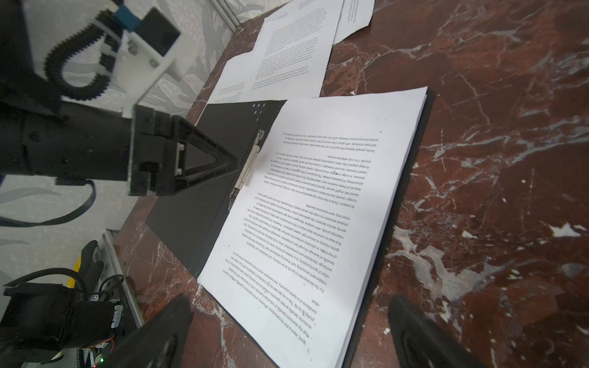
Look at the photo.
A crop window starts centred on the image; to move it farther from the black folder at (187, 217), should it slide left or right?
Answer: right
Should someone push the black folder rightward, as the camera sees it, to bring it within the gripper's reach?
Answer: yes
